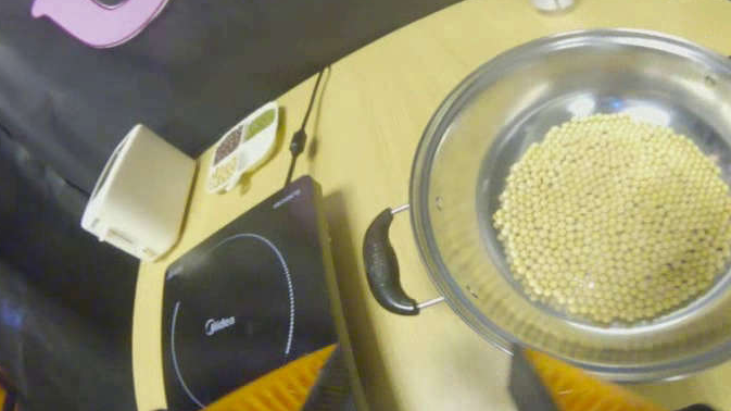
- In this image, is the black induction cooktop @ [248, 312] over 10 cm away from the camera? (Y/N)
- Y
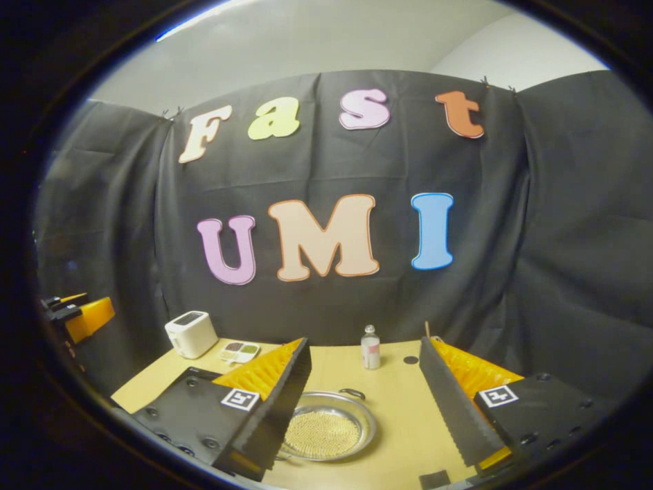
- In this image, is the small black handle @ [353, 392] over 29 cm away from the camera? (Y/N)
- Y
